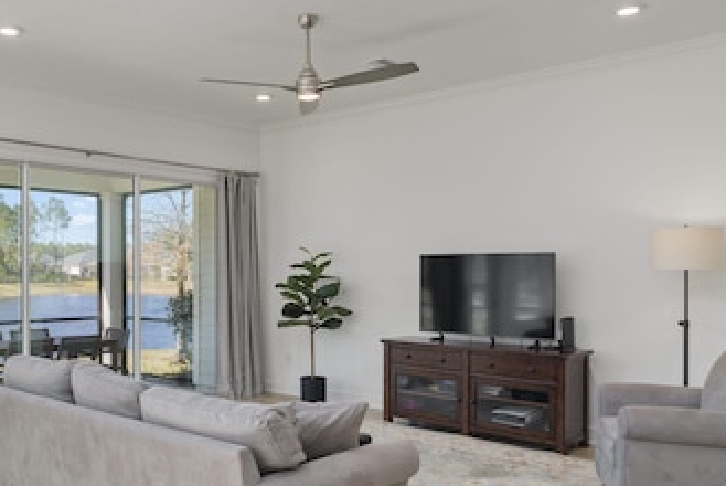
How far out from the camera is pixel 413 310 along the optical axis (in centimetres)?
695

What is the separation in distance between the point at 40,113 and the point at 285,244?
2.96 m

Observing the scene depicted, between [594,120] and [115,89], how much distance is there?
3.93 metres

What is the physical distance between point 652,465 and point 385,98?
4.10 meters

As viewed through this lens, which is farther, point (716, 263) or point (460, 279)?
point (460, 279)

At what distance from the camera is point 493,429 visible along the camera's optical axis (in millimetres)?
5890

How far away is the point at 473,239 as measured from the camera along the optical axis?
21.8 ft

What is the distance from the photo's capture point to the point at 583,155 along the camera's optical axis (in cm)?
614

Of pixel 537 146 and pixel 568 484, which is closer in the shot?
pixel 568 484

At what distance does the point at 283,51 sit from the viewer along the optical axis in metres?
5.28

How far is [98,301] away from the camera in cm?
646

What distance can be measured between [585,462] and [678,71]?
113 inches

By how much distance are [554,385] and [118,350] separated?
3.85 metres

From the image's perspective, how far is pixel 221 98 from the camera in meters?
6.61

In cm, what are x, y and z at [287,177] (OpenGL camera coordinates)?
(-84, 70, -786)

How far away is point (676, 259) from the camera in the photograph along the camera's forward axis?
5.15 metres

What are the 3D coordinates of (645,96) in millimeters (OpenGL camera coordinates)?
(2039, 1072, -5874)

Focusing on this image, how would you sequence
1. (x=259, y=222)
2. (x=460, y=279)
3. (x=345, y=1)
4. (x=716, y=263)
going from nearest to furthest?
(x=345, y=1) < (x=716, y=263) < (x=460, y=279) < (x=259, y=222)

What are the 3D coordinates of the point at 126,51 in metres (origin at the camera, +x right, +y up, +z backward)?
(-1.71, 1.38, -5.09)

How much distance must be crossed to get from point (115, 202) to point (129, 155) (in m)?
0.46

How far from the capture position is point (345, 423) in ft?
9.81

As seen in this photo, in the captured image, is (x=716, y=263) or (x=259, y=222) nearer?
(x=716, y=263)

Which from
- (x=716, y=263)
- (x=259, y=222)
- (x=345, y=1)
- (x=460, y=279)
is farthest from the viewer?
(x=259, y=222)
